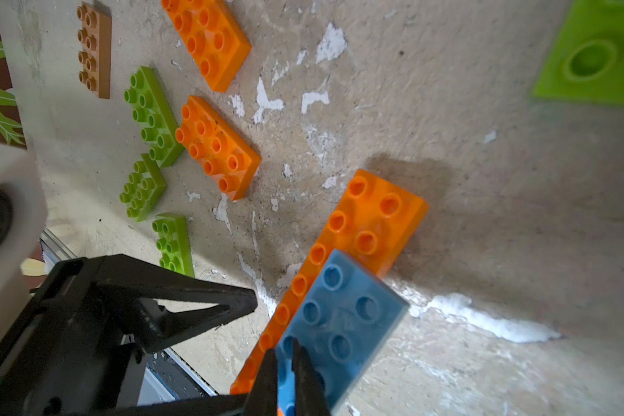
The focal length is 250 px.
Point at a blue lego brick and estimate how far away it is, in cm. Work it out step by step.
Position in the image: (351, 310)
Opposite edges: (290, 322), (363, 371)
Span in the image = √((363 − 290)² + (371 − 322)²) = 88 px
Real span ≈ 3.1 cm
Depth = focal length × real span / span in the image = 250 × 3.1 / 88 = 8.8 cm
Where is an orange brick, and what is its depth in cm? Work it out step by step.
Position in the image: (229, 160)
Opposite edges: (181, 114), (249, 183)
Span in the image = √((249 − 181)² + (183 − 114)²) = 97 px
Real span ≈ 6.2 cm
Depth = focal length × real span / span in the image = 250 × 6.2 / 97 = 16.0 cm
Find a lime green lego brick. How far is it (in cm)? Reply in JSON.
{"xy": [153, 115], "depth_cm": 18.0}
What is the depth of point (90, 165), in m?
0.301
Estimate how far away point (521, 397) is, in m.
0.104
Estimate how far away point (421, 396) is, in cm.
12.8
